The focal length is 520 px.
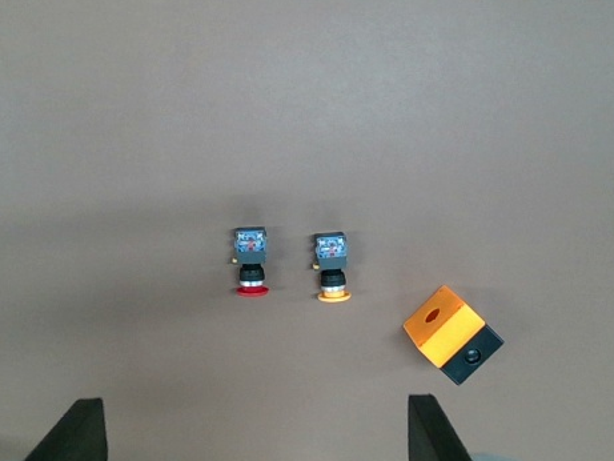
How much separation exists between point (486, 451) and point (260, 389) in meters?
0.305

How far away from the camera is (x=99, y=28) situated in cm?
54.9

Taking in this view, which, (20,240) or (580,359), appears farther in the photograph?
(580,359)

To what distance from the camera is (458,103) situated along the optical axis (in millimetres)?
589

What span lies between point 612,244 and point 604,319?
0.311 ft

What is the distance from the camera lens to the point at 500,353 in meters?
0.652

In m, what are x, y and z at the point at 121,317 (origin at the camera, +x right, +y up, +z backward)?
(-0.222, -0.105, -0.612)

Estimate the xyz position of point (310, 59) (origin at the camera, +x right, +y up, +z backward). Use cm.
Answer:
(0.4, 19.1, -56.9)

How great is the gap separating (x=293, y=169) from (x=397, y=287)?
0.189 m

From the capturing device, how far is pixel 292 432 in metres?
0.656

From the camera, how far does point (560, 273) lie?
63.6 cm

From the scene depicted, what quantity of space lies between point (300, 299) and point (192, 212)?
6.46 inches

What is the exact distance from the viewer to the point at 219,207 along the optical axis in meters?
0.595

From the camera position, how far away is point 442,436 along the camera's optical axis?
128 millimetres

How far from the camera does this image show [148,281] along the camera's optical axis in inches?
23.87

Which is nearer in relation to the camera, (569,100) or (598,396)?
(569,100)

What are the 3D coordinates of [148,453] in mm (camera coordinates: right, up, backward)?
(-201, -282, -649)

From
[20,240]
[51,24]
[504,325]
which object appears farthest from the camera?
[504,325]

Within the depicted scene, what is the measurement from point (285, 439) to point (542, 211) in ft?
1.386

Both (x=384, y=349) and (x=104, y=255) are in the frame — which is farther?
(x=384, y=349)

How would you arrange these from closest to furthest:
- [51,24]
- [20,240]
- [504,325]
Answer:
[51,24] → [20,240] → [504,325]

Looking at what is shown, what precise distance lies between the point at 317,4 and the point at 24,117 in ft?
1.148

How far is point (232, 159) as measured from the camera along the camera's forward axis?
585mm
